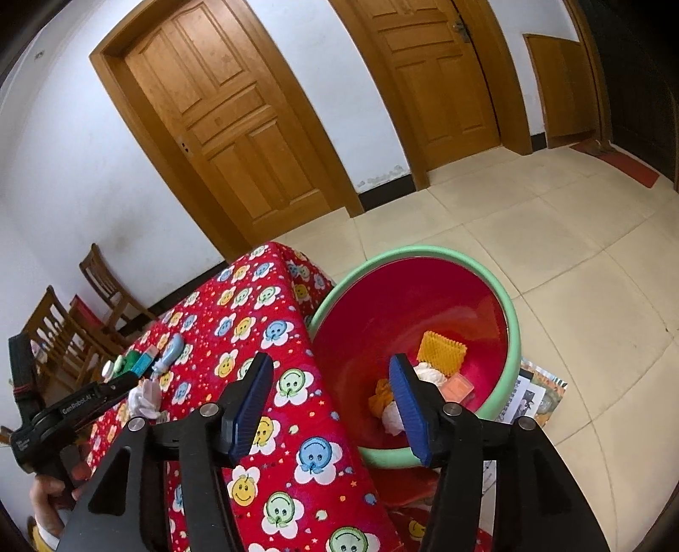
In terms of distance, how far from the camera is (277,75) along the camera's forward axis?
0.979 meters

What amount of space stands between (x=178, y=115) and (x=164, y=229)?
2.583ft

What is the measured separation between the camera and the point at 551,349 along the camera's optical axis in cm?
56.8

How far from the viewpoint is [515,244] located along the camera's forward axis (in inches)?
35.00

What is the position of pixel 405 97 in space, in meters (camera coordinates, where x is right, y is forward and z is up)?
(0.450, 1.267, 1.205)

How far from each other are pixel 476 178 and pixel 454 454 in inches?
66.25

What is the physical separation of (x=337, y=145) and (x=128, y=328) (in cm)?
246.7

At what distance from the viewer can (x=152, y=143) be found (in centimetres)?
109.9

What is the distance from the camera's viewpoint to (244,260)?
45.5 centimetres

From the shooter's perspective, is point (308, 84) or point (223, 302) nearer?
point (223, 302)

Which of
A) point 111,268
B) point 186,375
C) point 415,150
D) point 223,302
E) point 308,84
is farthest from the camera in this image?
point 111,268

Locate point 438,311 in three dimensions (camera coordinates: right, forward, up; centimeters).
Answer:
(15.2, 36.1, -3.0)

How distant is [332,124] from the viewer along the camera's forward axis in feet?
3.914

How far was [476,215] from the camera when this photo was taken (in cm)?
111.2

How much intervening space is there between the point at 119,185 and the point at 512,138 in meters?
2.745

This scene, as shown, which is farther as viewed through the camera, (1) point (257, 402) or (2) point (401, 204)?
(2) point (401, 204)

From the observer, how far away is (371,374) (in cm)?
40.9
